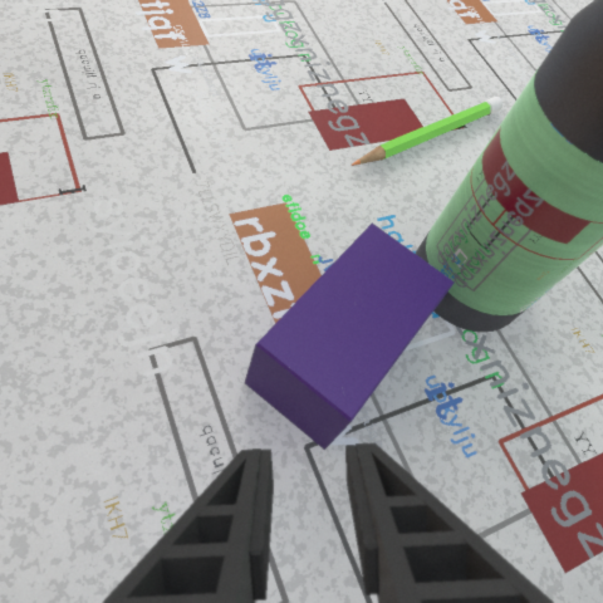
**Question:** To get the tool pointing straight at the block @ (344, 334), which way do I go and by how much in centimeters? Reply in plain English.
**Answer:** 1.2 cm to the right and 1.7 cm up to line up with the block @ (344, 334).

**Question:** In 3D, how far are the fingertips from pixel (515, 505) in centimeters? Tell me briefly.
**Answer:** It measures 9.9 cm.

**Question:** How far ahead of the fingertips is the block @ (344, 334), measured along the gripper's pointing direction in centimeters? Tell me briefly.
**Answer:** Roughly 4.7 cm ahead of the tips.

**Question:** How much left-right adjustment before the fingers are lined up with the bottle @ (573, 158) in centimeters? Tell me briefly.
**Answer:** From here, 7.0 cm to the right.

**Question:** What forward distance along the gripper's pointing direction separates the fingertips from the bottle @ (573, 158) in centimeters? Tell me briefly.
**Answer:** 3.5 cm or so.

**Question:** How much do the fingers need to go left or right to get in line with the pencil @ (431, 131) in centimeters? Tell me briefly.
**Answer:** Looks like 6.4 cm to the right.

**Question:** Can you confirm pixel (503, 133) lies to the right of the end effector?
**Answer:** yep

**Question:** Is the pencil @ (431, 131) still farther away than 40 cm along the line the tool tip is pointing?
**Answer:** nope

